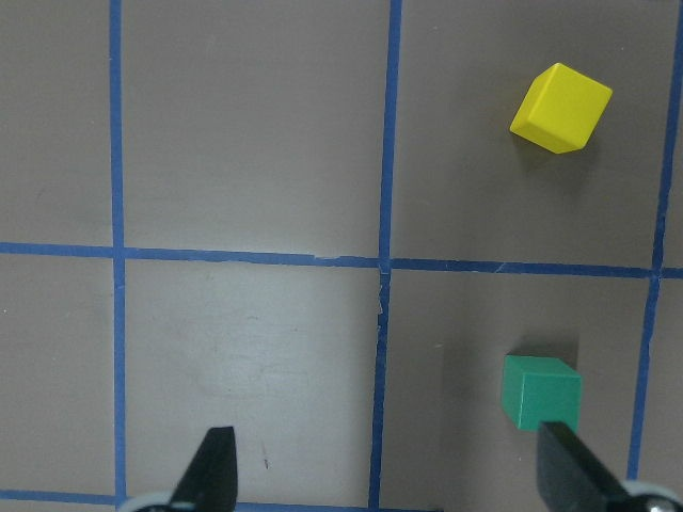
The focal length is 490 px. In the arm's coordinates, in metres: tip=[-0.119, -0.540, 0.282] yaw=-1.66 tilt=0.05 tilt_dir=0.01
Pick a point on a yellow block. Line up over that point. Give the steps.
Yellow block: pixel (566, 101)
Spot straight below the gripper: (362, 302)
Error right in the picture ≈ 0.157 m
Error up in the picture ≈ 0.160 m
Picture right, in the arm's axes = (cos(yaw), sin(yaw)) = (cos(-1.66), sin(-1.66)) = (-0.089, -0.996)
Picture up, in the arm's axes = (-sin(yaw), cos(yaw)) = (0.996, -0.089)
Move = error right * picture right + error up * picture up = 0.157 * (-0.089, -0.996) + 0.160 * (0.996, -0.089) = (0.145, -0.171) m
Goal = tip + move = (-0.119, -0.540) + (0.145, -0.171) = (0.026, -0.711) m
Distance to move = sqrt(0.145^2 + (-0.171)^2) = 0.224 m
Lined up before moving (within 0.02 m)? 0.224 >= 0.02, so no
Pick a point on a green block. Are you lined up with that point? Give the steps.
Green block: pixel (541, 388)
Spot straight below the gripper: (362, 302)
Error right in the picture ≈ 0.142 m
Error up in the picture ≈ -0.067 m
Picture right, in the arm's axes = (cos(yaw), sin(yaw)) = (cos(-1.66), sin(-1.66)) = (-0.089, -0.996)
Picture up, in the arm's axes = (-sin(yaw), cos(yaw)) = (0.996, -0.089)
Move = error right * picture right + error up * picture up = 0.142 * (-0.089, -0.996) + (-0.067) * (0.996, -0.089) = (-0.079, -0.135) m
Goal = tip + move = (-0.119, -0.540) + (-0.079, -0.135) = (-0.198, -0.675) m
Distance to move = sqrt((-0.079)^2 + (-0.135)^2) = 0.156 m
Lined up (within 0.02 m)? 0.156 >= 0.02, so no
